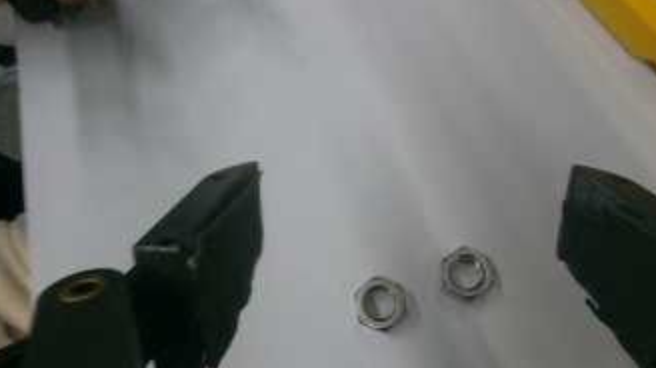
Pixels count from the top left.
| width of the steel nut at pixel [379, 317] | 2.2 cm. |
